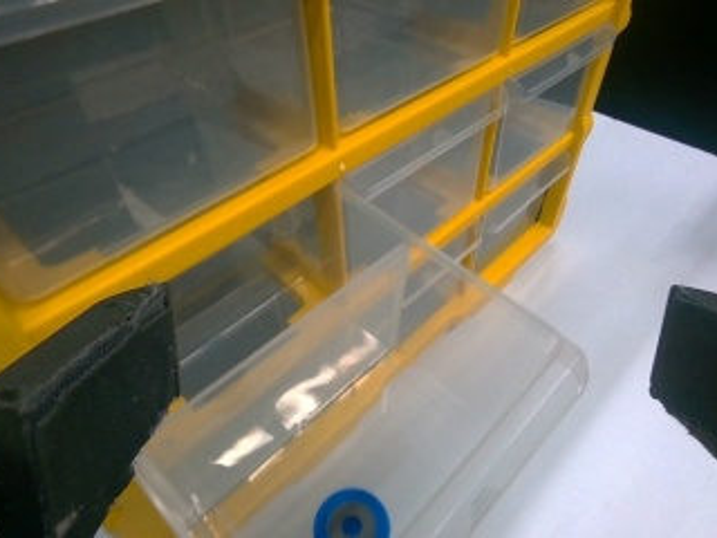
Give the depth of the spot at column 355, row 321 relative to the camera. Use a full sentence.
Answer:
From where the picture was taken, the spot at column 355, row 321 is about 0.190 m away.
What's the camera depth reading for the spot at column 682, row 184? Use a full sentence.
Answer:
The distance between the lens and the spot at column 682, row 184 is 0.514 m.
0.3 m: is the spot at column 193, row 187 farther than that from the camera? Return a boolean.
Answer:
false
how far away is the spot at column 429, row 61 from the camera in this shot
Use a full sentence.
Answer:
The camera is separated from the spot at column 429, row 61 by 0.214 m.
